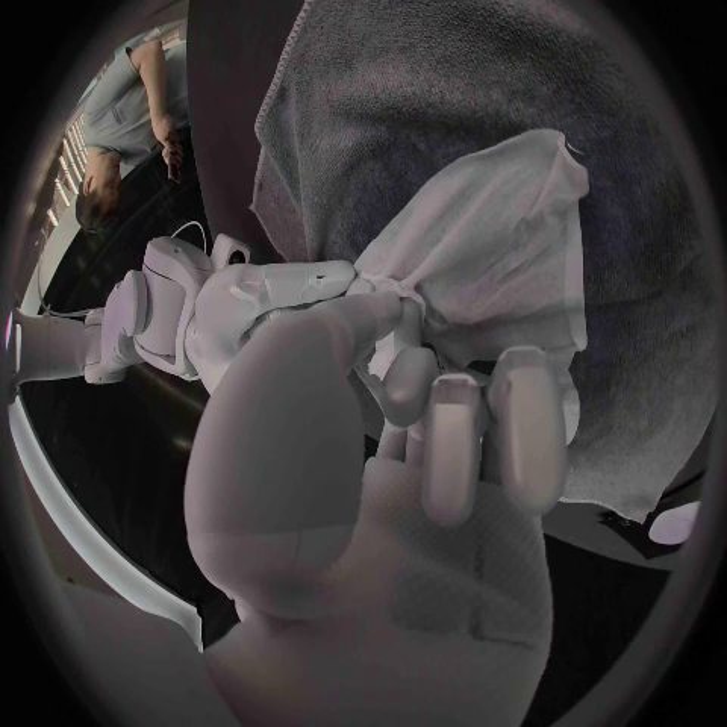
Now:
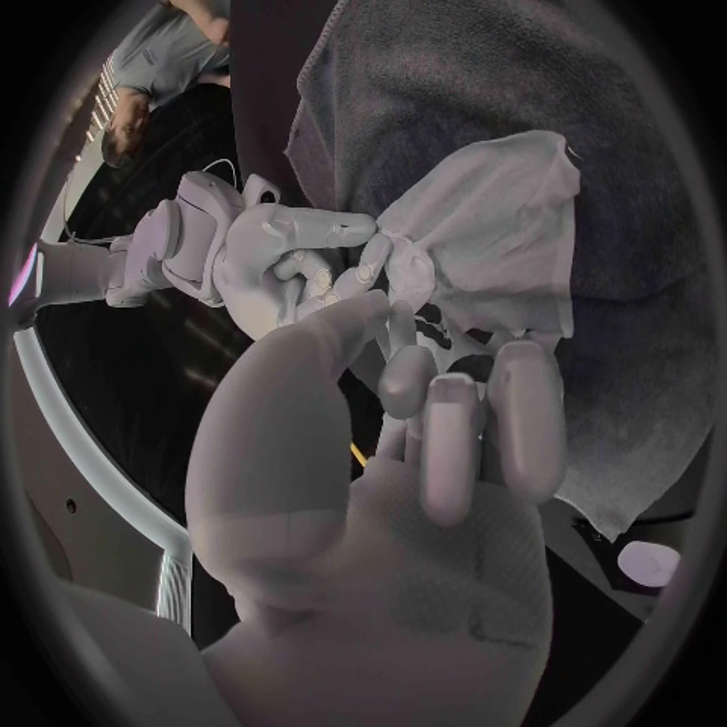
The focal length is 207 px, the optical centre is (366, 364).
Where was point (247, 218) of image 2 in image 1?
[214, 284]
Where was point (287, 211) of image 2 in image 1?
[257, 270]
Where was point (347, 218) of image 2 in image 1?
[323, 268]
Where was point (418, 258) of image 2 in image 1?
[405, 298]
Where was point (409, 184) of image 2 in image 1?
[387, 218]
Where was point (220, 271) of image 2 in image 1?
[192, 344]
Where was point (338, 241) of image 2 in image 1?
[315, 295]
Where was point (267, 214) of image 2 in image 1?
[235, 277]
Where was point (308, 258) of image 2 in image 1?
[285, 318]
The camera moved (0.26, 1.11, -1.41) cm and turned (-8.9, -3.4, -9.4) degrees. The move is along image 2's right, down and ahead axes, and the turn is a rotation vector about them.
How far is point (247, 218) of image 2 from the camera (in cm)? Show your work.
Match in image 1: (214, 284)
Lens distortion: too large to triangulate
Depth: about 12.6 cm
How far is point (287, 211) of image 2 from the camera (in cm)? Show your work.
Match in image 1: (257, 270)
Lens distortion: too large to triangulate
Depth: about 13.0 cm
